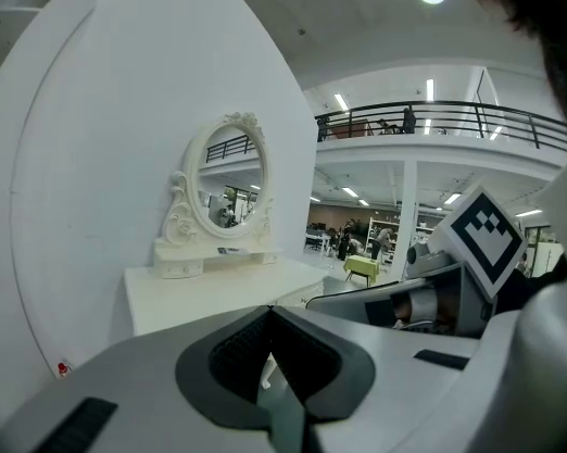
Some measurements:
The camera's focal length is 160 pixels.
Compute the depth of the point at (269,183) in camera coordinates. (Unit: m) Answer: 1.024 metres.
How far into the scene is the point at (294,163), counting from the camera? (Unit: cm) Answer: 128.8 centimetres.
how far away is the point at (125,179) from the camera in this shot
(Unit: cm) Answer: 46.6 centimetres.
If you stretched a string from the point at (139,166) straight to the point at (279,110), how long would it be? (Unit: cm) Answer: 100.3 centimetres.
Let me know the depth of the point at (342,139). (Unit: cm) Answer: 306.7 centimetres.
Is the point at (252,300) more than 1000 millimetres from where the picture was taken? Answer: No.
